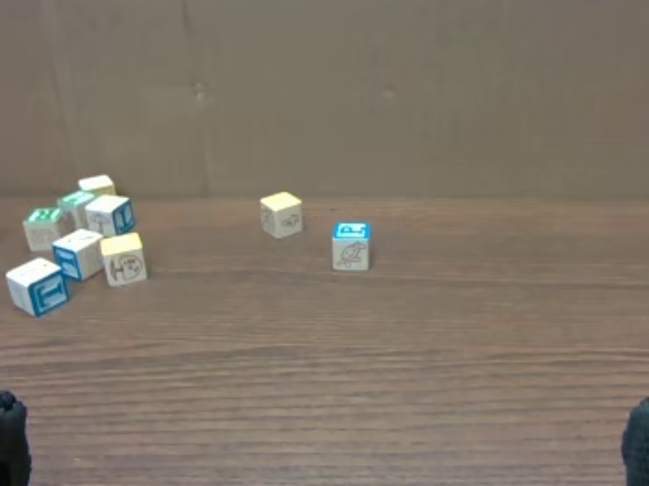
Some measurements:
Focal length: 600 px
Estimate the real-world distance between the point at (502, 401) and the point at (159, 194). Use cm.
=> around 45.5 centimetres
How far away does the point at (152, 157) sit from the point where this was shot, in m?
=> around 0.653 metres
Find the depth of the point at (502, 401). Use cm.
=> around 36.0 centimetres
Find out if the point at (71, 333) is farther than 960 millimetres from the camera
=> nope
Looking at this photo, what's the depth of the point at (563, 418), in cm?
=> around 34.7 centimetres
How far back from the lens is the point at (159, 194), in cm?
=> around 67.7 centimetres
